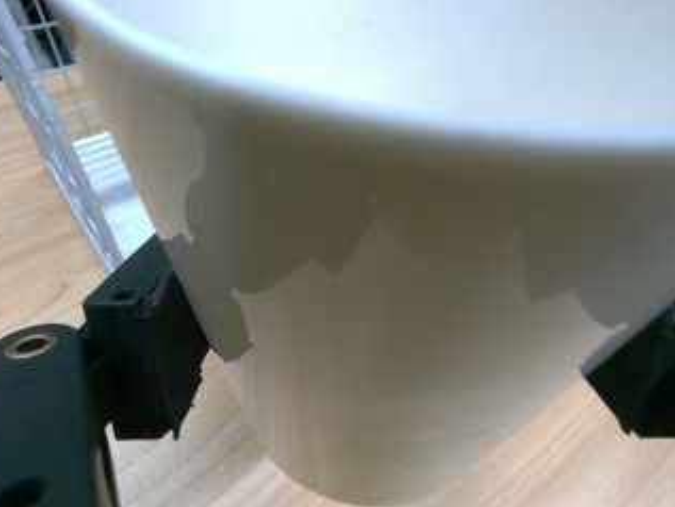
**Question:** which one is more distant pixel <558, 446> or pixel <118, 335>
**Answer:** pixel <558, 446>

**Question:** Check which of pixel <111, 252> and pixel <116, 207> is farther from the camera.
**Answer:** pixel <116, 207>

**Question:** Camera-to-pixel <593, 448> range, in centimeters?
**Answer:** 20.1 cm

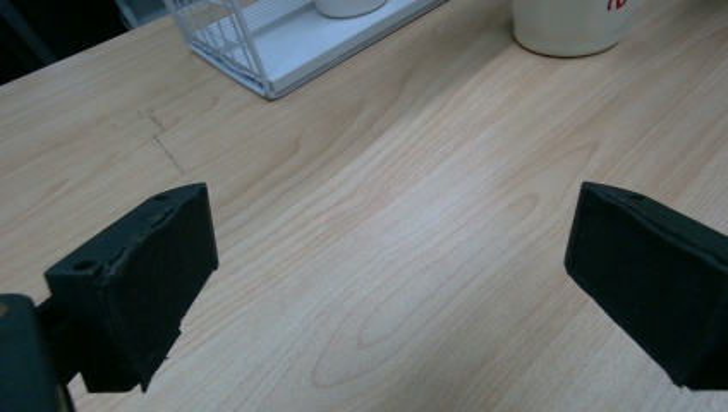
**Question:** which one is more distant pixel <660, 127> or pixel <380, 55>
**Answer:** pixel <380, 55>

**Question:** Check which of pixel <689, 121> and pixel <347, 103> is farther from the camera.
**Answer:** pixel <347, 103>

**Question:** Camera-to-pixel <550, 290> range, in centimeters?
**Answer:** 14.3 cm

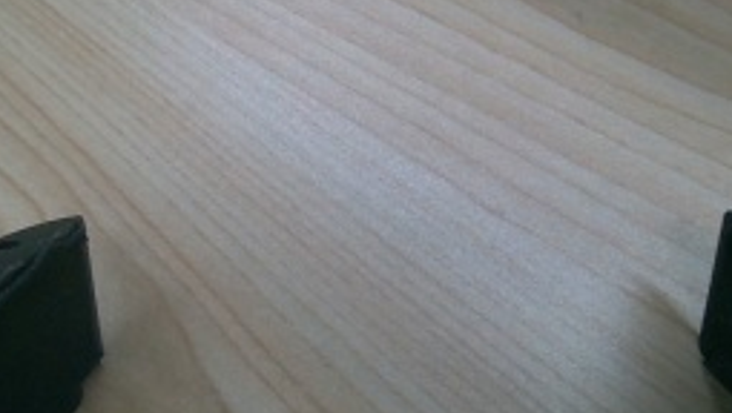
**Question:** which one is more distant pixel <500, 371> or pixel <47, 322>
**Answer:** pixel <500, 371>

**Question:** Camera-to-pixel <664, 50> range, in centimeters?
**Answer:** 12.7 cm

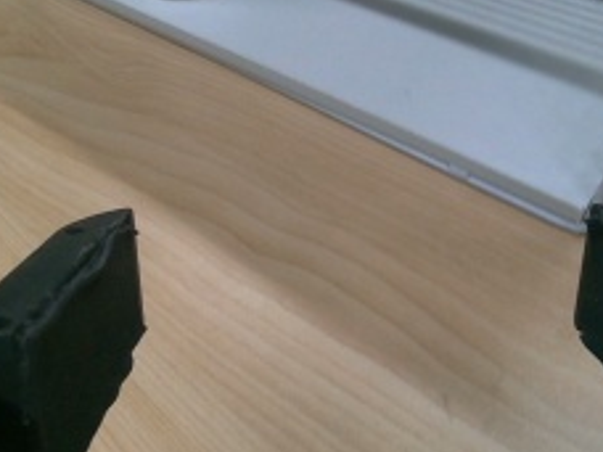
**Question:** which one is more distant pixel <228, 374> or pixel <318, 51>
**Answer:** pixel <318, 51>

**Question:** Camera-to-pixel <456, 270> range, in centimeters?
**Answer:** 23.6 cm

